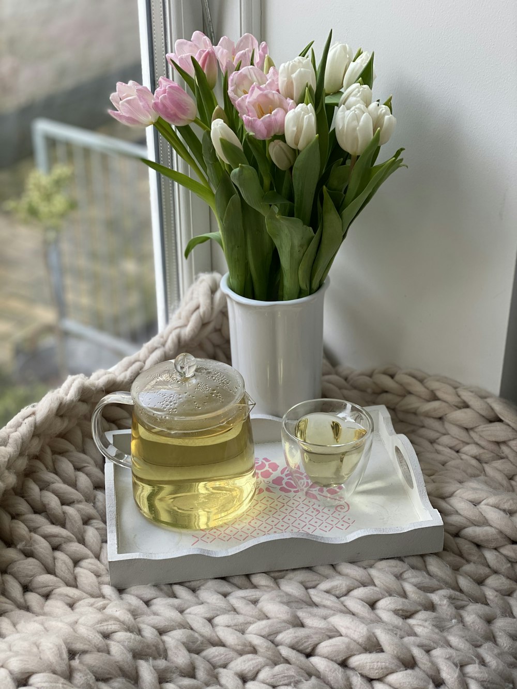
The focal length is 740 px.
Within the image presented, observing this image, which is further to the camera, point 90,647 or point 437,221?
point 437,221

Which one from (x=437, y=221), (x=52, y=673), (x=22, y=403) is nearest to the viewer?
(x=52, y=673)

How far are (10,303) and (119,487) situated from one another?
5.88 ft

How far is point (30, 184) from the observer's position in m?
2.05

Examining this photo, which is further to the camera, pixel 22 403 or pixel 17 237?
pixel 17 237

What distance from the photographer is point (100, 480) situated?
76 centimetres

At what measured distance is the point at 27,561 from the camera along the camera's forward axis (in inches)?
25.8

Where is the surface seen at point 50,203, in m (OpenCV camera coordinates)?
(-0.57, -0.39, 2.04)

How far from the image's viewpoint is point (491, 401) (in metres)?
0.81

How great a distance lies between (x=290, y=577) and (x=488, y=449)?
0.27 metres

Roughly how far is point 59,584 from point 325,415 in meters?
0.30

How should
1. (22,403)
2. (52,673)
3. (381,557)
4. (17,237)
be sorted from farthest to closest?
(17,237), (22,403), (381,557), (52,673)

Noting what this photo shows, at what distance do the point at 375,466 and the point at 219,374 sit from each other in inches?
7.9

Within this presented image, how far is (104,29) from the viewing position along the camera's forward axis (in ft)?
6.15

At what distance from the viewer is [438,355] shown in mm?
860

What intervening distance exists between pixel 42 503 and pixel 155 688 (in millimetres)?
233

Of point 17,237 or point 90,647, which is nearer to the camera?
point 90,647

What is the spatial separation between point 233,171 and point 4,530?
0.39m

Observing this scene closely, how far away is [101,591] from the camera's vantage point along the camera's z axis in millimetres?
646

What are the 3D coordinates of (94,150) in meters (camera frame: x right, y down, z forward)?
(-0.47, -0.55, 2.11)

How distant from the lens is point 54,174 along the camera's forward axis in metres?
2.03

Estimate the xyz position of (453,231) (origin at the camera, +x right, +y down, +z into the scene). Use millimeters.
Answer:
(208, -121, 790)

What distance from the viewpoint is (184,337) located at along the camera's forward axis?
2.84 ft
